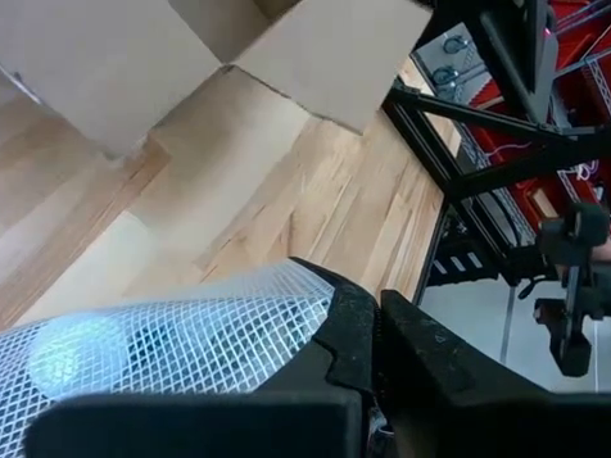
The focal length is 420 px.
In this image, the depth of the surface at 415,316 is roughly 8 centimeters.
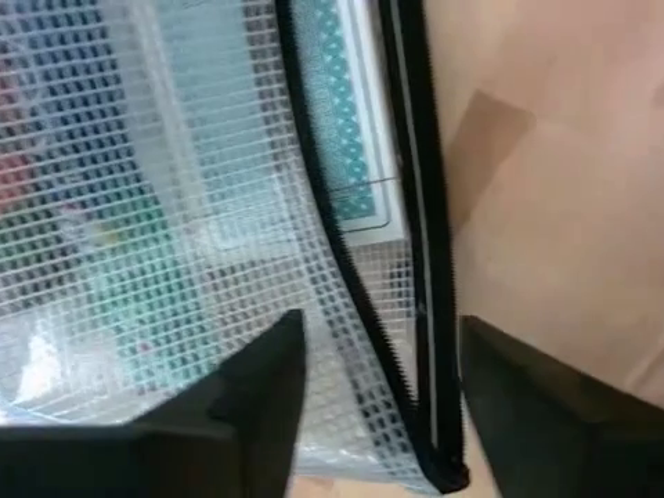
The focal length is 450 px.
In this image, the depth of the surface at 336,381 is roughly 13 centimeters.
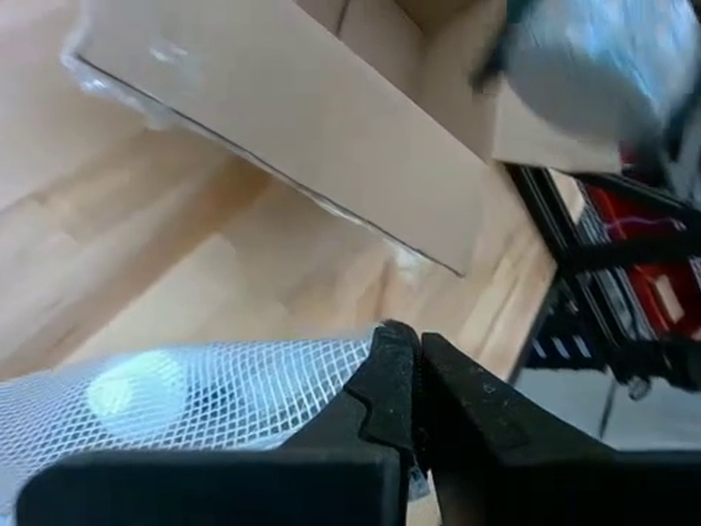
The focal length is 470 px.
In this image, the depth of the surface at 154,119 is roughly 37 centimeters.
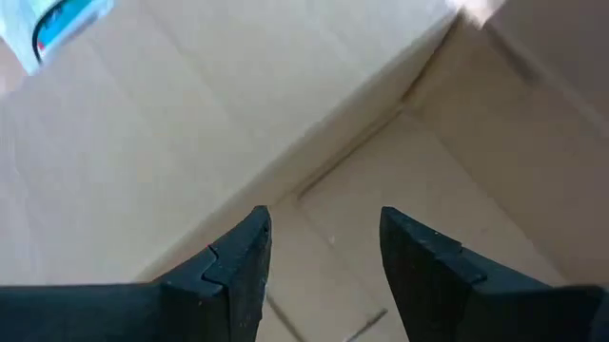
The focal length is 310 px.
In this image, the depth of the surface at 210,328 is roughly 5 centimeters.
